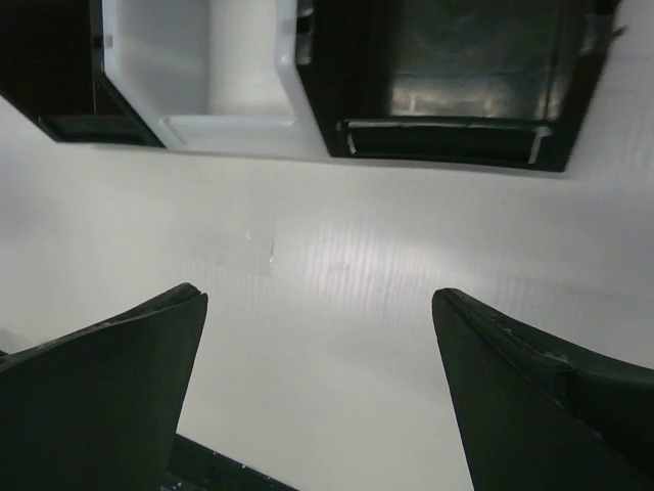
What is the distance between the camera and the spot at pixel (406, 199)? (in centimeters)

Approx. 24.8 cm

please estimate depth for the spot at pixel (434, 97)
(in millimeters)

Approx. 230 mm

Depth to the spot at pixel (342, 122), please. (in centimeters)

Approx. 21.3 cm

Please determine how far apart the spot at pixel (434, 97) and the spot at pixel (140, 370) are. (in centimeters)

Approx. 20.6 cm

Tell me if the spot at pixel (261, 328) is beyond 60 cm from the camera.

No

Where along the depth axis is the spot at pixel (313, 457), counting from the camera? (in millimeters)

Approx. 307 mm

